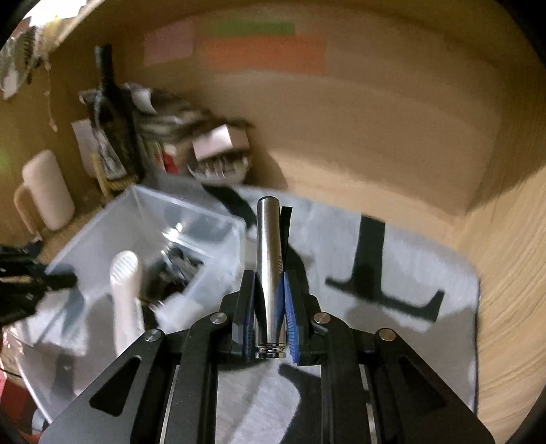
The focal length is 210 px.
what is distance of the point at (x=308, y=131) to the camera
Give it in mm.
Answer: 328 mm
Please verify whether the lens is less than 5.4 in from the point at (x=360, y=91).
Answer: no
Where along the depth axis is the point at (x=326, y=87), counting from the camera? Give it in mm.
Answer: 272 mm
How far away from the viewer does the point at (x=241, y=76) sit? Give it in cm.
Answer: 30 cm
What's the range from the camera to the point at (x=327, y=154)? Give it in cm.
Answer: 34 cm
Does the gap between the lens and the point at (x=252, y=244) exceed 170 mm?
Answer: yes
